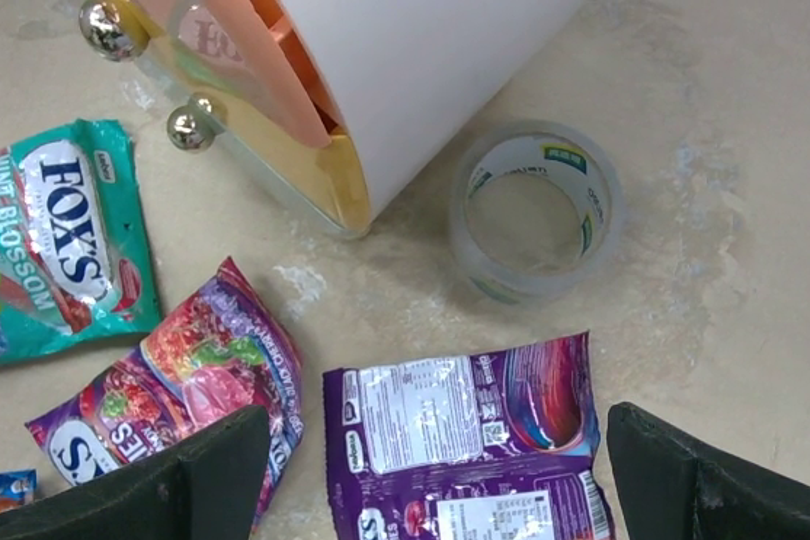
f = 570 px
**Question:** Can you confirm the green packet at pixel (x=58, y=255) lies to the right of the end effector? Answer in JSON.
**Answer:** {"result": false}

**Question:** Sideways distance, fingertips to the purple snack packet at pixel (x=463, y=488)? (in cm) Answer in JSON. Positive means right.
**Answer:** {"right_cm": 1.3}

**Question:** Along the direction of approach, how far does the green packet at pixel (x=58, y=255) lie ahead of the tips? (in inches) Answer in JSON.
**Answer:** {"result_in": 5.9}

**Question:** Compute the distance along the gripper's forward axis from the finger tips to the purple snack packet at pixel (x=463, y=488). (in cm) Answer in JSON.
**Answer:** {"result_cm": 5.4}

